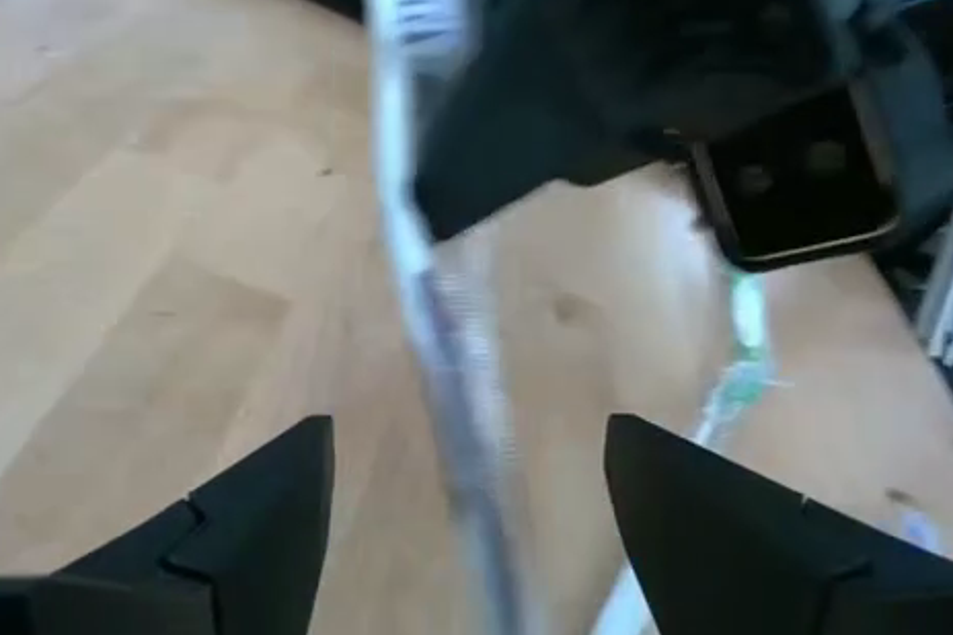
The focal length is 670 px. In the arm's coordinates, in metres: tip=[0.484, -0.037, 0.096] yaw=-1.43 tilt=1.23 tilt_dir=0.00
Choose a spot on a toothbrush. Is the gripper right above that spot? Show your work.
Toothbrush: at (432, 294)
Spot straight below the gripper: (466, 438)
Gap right in the image ~ -0.012 m
Gap up in the image ~ 0.016 m
Image right, in the arm's axes = (cos(yaw), sin(yaw)) = (cos(-1.43), sin(-1.43)) = (0.140, -0.990)
Image up, in the arm's axes = (-sin(yaw), cos(yaw)) = (0.990, 0.140)
Move = gap right * image right + gap up * image up = -0.012 * (0.140, -0.990) + 0.016 * (0.990, 0.140) = (0.014, 0.014) m
Target = tip + move = (0.484, -0.037) + (0.014, 0.014) = (0.498, -0.023) m
Distance to move = sqrt(0.014**2 + 0.014**2) = 0.01980 m
Lined up (within 0.02 m)? 0.01980 < 0.02, so yes
